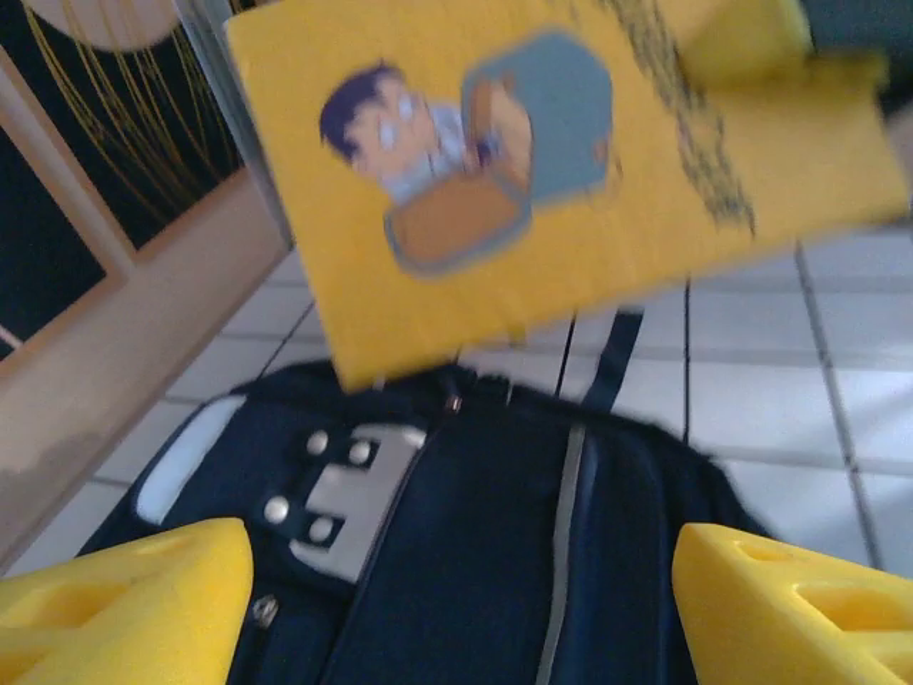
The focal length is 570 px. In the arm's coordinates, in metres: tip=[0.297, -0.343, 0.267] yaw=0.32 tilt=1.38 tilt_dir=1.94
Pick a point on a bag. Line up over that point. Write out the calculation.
Bag: pixel (471, 528)
Spot straight below the gripper: below the picture
Gap right in the picture: about -0.034 m
Gap up in the picture: about 0.138 m
Picture right, in the arm's axes = (cos(yaw), sin(yaw)) = (cos(0.32), sin(0.32)) = (0.949, 0.315)
Picture up, in the arm's axes = (-sin(yaw), cos(yaw)) = (-0.315, 0.949)
Move = gap right * picture right + gap up * picture up = -0.034 * (0.949, 0.315) + 0.138 * (-0.315, 0.949) = (-0.076, 0.120) m
New position = tip + move = (0.297, -0.343) + (-0.076, 0.120) = (0.221, -0.223) m
Distance to move = sqrt((-0.076)^2 + 0.120^2) = 0.142 m
Lined up before moving (within 0.02 m)? 0.142 >= 0.02, so no
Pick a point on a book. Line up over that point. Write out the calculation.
Book: pixel (571, 157)
Spot straight below the gripper: below the picture
Gap right in the picture: about 0.042 m
Gap up in the picture: about 0.149 m
Picture right, in the arm's axes = (cos(yaw), sin(yaw)) = (cos(0.32), sin(0.32)) = (0.949, 0.315)
Picture up, in the arm's axes = (-sin(yaw), cos(yaw)) = (-0.315, 0.949)
Move = gap right * picture right + gap up * picture up = 0.042 * (0.949, 0.315) + 0.149 * (-0.315, 0.949) = (-0.007, 0.155) m
New position = tip + move = (0.297, -0.343) + (-0.007, 0.155) = (0.290, -0.188) m
Distance to move = sqrt((-0.007)^2 + 0.155^2) = 0.155 m
Lined up before moving (within 0.02 m)? 0.155 >= 0.02, so no
